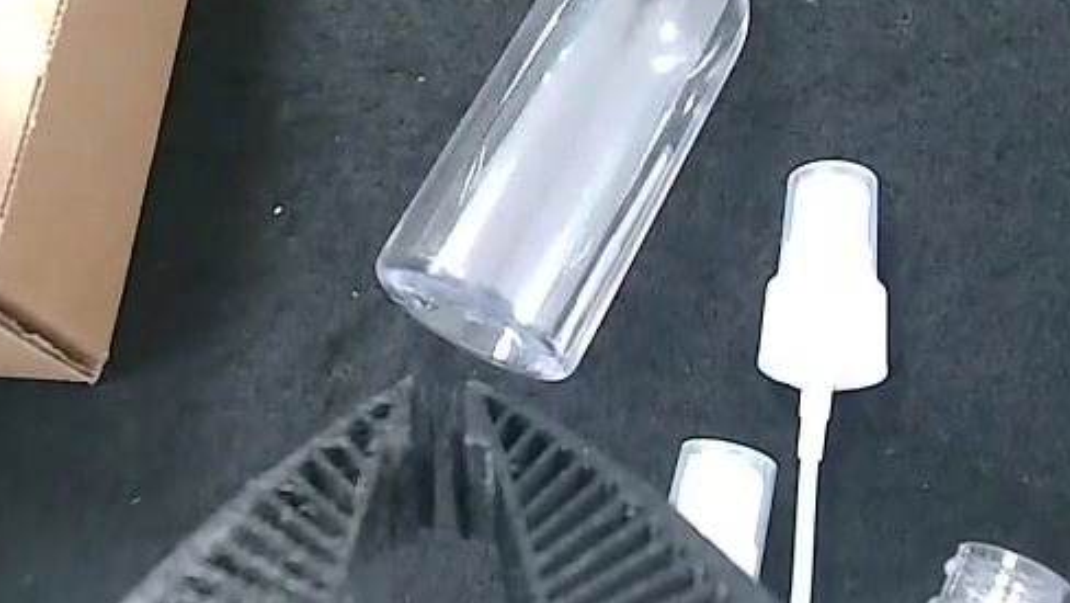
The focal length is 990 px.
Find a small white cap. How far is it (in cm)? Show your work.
Pixel: (825, 294)
Edge pixels: (775, 276), (875, 276)
Size in the image = 875 - 775 = 100 px
Real size ≈ 1.9 cm
Distance from the camera = focal length * real size / size in the image = 990 * 1.9 / 100 = 18.8 cm
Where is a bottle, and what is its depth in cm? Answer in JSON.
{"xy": [509, 255], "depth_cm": 17.8}
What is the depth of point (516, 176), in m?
0.185
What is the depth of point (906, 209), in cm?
20.7
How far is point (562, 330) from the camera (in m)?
0.179
